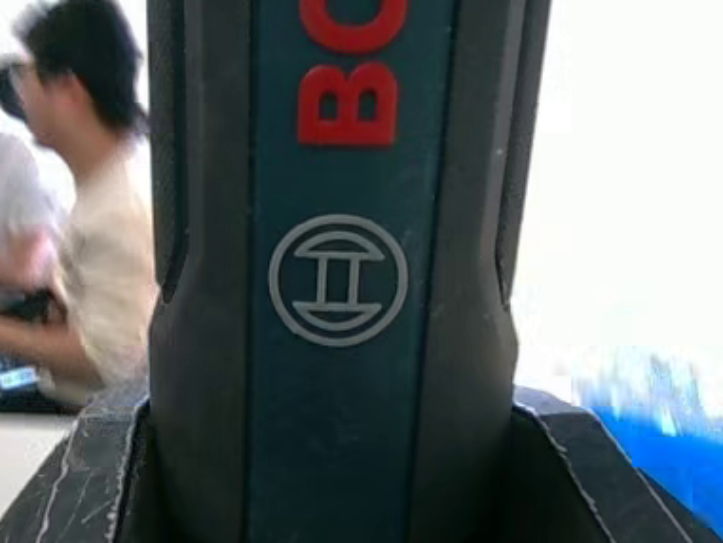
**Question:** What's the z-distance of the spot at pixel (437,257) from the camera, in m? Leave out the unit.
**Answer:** 0.06

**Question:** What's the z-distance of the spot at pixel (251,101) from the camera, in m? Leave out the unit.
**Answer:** 0.06

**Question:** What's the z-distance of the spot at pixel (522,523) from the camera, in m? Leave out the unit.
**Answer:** 0.08

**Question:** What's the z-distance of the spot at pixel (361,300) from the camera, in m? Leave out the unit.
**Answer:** 0.06

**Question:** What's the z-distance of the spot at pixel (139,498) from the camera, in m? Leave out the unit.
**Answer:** 0.06

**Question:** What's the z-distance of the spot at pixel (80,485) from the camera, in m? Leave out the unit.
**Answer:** 0.06

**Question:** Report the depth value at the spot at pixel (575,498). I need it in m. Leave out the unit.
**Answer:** 0.07

